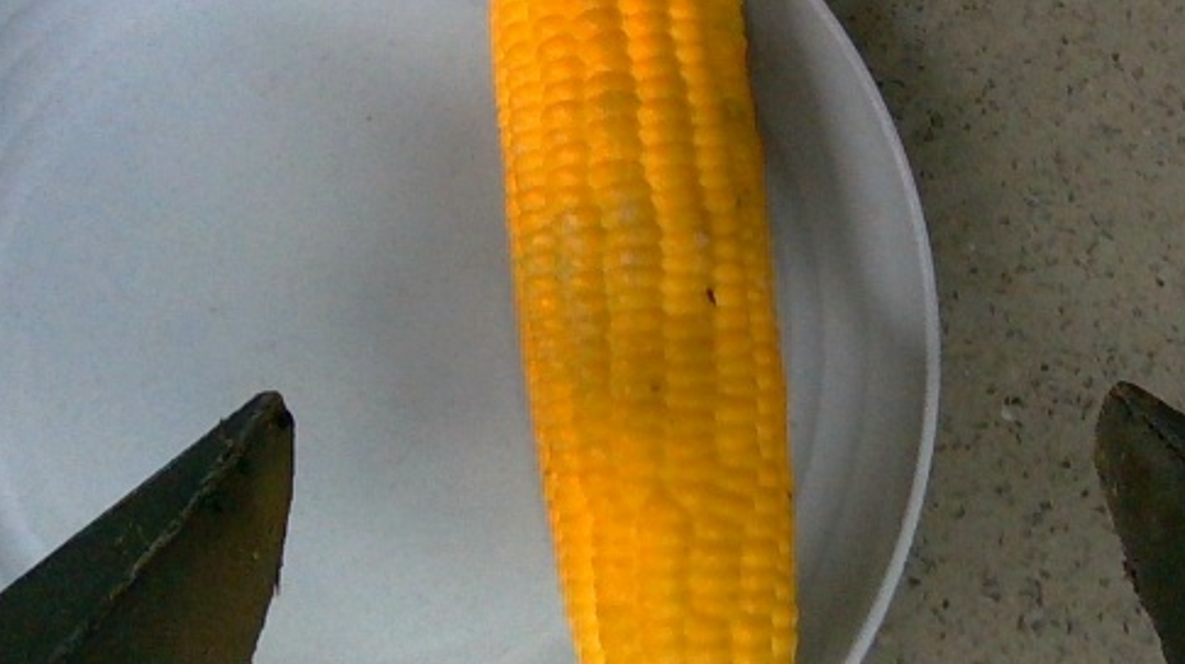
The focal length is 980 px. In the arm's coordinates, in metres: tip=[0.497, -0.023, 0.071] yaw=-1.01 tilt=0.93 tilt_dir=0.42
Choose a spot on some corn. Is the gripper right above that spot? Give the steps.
Corn: pixel (619, 40)
Going straight down, the gripper lands at: (578, 484)
Offset right in the image ≈ 0.002 m
Offset up in the image ≈ 0.075 m
Image right, in the arm's axes = (cos(yaw), sin(yaw)) = (cos(-1.01), sin(-1.01)) = (0.532, -0.847)
Image up, in the arm's axes = (-sin(yaw), cos(yaw)) = (0.847, 0.532)
Move = offset right × image right + offset up × image up = 0.002 × (0.532, -0.847) + 0.075 × (0.847, 0.532) = (0.065, 0.038) m
Goal = tip + move = (0.497, -0.023) + (0.065, 0.038) = (0.562, 0.015) m
Distance to move = √(0.065² + 0.038²) = 0.075 m
Lined up (within 0.02 m)? 0.075 ≥ 0.02, so no
